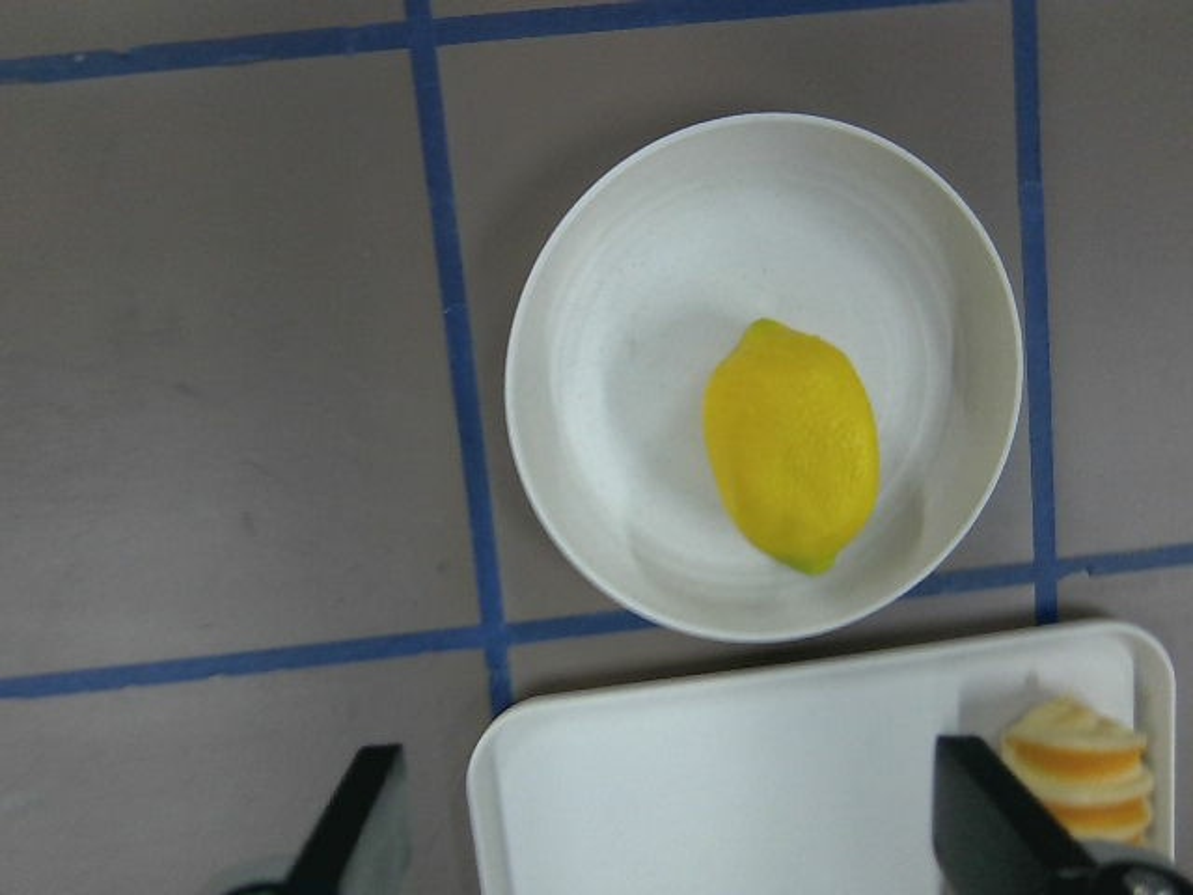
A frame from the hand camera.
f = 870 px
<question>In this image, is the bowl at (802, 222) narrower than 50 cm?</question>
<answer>yes</answer>
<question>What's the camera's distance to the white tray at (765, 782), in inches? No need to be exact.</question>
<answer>15 in</answer>
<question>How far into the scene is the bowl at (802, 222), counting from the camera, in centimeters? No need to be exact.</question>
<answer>34 cm</answer>
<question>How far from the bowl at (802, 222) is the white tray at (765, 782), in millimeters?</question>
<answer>236 mm</answer>
